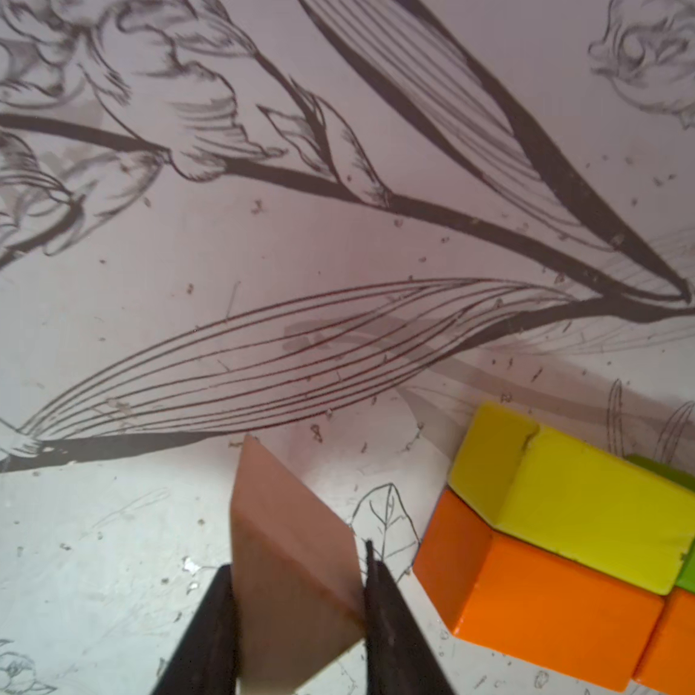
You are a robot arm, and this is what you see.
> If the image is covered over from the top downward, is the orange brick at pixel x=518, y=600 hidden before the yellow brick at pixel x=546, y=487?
no
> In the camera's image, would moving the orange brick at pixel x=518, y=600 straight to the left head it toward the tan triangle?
yes
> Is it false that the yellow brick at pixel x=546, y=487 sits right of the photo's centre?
no
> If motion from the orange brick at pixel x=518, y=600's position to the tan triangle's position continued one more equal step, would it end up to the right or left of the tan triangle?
left
